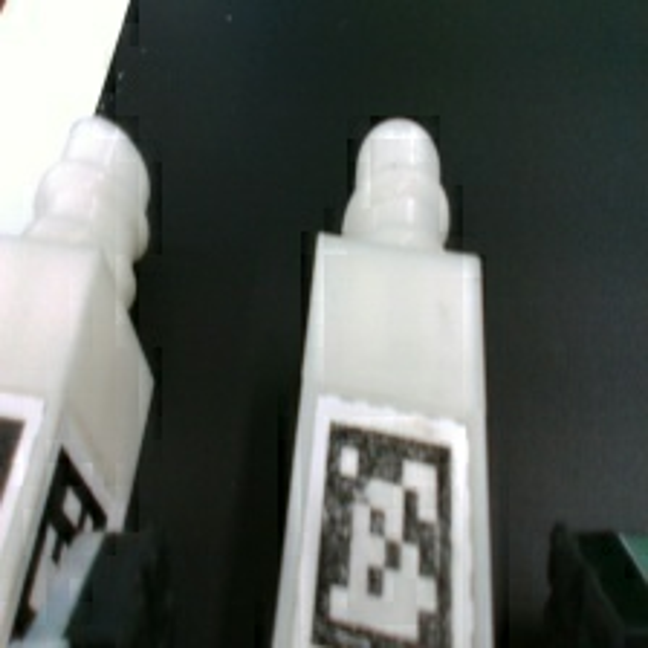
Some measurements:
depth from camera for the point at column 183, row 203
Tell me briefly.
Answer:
13.1 cm or so.
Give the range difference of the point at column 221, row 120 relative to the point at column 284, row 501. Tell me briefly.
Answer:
Around 3.9 cm deeper.
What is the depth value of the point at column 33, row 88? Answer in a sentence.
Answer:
It's 14.6 cm away.
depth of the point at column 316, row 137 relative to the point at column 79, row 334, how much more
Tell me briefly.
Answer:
5.6 cm, approximately.
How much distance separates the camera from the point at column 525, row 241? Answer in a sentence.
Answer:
That's 12.3 cm.
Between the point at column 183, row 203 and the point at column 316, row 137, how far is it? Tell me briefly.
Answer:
~4.0 cm
